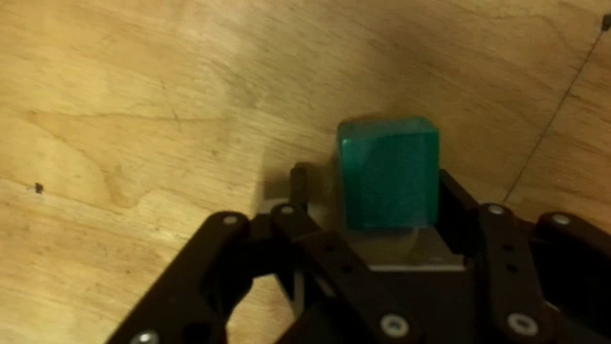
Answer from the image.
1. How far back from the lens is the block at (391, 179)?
~13.8 cm
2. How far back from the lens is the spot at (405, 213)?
~14.2 cm
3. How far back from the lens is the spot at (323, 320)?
~7.9 cm
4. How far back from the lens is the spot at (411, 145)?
~13.4 cm
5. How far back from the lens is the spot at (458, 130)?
~15.4 cm
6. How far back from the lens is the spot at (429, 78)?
~14.9 cm
